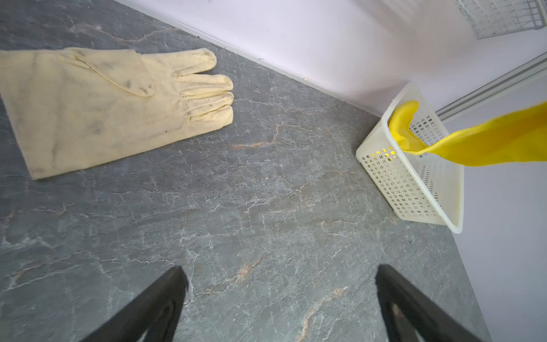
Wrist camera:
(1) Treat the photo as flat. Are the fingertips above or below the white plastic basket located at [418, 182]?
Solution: below
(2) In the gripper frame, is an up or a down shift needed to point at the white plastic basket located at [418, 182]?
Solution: down
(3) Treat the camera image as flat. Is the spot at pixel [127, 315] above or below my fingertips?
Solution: below
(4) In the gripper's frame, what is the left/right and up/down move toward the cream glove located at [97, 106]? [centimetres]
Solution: 20.7 centimetres left, then 4.8 centimetres up
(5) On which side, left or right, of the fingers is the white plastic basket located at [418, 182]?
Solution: right
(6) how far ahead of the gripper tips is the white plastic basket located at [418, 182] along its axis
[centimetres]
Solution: 24.6 centimetres
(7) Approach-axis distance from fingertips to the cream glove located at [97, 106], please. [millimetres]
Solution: 168 millimetres
